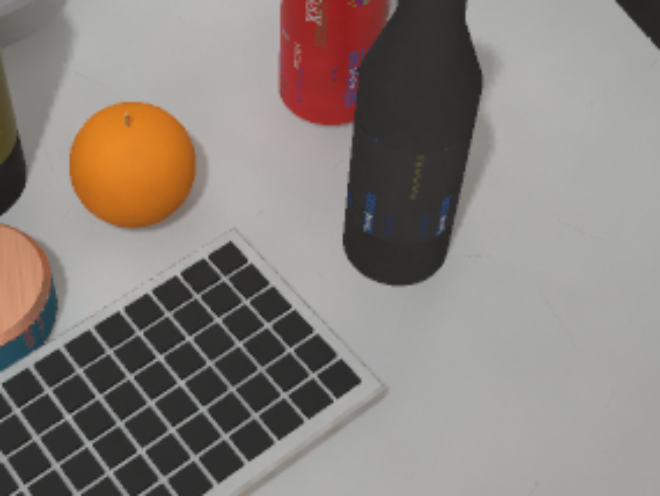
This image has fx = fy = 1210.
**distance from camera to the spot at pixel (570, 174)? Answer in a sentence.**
Looking through the camera, the spot at pixel (570, 174) is about 74.1 cm away.

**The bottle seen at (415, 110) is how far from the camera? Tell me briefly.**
The depth of the bottle seen at (415, 110) is 57.2 cm.

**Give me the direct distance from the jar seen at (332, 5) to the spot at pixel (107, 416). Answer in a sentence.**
As the crow flies, the jar seen at (332, 5) to the spot at pixel (107, 416) is 25.3 cm.

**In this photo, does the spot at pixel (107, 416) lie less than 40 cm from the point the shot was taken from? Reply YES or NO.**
NO

